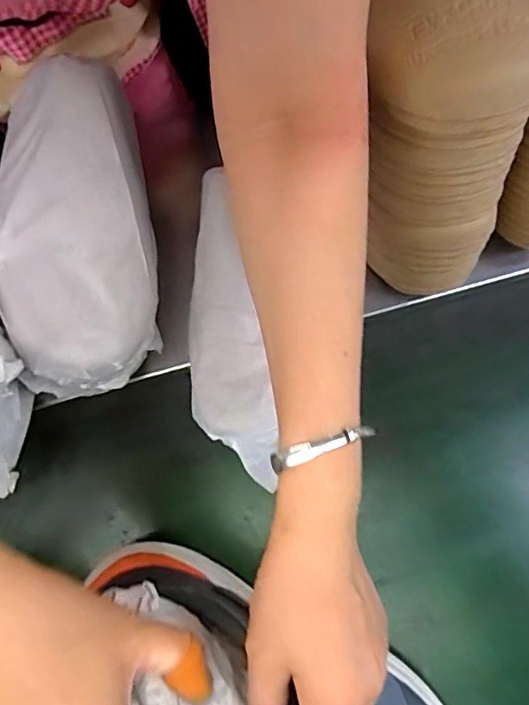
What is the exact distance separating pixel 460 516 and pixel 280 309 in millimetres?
334

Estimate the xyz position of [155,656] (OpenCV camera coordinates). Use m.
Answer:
(-0.049, 0.139, 0.251)

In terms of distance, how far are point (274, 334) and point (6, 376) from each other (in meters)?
0.167

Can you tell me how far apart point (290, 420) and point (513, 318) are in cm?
28.4

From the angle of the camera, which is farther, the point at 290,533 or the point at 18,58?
the point at 18,58

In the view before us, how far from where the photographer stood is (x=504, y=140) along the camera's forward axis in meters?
0.276

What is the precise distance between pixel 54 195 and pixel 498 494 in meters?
0.428

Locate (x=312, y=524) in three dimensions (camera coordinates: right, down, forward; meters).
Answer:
(0.024, 0.083, 0.258)

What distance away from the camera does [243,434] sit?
0.376 m

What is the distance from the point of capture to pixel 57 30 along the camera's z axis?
35.4 cm

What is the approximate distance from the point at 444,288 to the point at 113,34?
0.307m

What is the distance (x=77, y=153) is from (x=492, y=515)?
1.450 feet

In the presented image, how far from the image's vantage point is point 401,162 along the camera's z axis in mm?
304

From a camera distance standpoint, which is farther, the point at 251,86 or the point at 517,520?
the point at 517,520

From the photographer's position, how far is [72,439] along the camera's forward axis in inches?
17.56

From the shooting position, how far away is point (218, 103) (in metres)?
0.277

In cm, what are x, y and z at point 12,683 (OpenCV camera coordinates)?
(-9.7, 12.9, 22.0)

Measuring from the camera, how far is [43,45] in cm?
35.9

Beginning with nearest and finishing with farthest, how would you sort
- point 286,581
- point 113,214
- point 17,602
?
point 17,602, point 286,581, point 113,214

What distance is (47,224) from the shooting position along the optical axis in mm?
340

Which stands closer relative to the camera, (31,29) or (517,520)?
(31,29)

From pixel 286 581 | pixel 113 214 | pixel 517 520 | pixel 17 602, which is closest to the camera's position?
pixel 17 602

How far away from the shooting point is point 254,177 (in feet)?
0.884
